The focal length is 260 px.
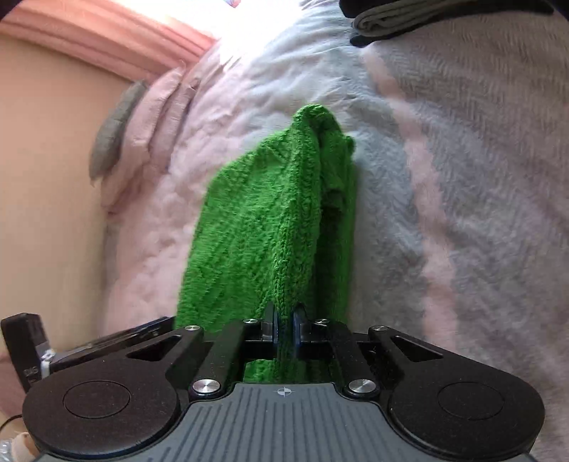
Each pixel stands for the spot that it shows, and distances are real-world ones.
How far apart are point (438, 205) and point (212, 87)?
2.762ft

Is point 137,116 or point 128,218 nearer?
point 137,116

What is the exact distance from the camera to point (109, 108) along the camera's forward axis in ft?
5.10

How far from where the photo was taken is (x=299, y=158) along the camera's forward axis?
0.16 m

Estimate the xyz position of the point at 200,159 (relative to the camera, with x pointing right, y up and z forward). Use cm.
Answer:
(-19.2, 19.6, 55.4)

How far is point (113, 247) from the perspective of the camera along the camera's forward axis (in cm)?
114.4

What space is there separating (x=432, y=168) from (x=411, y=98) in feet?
0.29

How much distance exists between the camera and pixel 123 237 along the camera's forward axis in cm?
99.9

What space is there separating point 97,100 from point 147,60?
1.666 ft

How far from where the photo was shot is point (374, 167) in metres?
0.23

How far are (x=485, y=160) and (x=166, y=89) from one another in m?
1.08

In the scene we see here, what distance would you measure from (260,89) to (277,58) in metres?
0.08

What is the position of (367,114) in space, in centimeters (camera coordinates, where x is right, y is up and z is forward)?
(8.9, 14.3, 25.1)

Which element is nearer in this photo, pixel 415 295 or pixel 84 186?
pixel 415 295

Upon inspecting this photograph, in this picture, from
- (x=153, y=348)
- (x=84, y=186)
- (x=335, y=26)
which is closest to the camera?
(x=153, y=348)

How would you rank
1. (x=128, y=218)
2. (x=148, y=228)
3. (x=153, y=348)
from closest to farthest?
(x=153, y=348)
(x=148, y=228)
(x=128, y=218)

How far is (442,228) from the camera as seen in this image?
0.562 feet

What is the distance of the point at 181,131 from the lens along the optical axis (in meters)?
0.84

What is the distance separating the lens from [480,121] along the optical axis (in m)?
0.16

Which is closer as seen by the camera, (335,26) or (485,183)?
(485,183)

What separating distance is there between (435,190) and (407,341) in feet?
0.49

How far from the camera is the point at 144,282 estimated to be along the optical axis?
2.096 ft

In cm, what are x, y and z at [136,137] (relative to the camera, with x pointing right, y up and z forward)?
(-51.3, 37.2, 74.9)
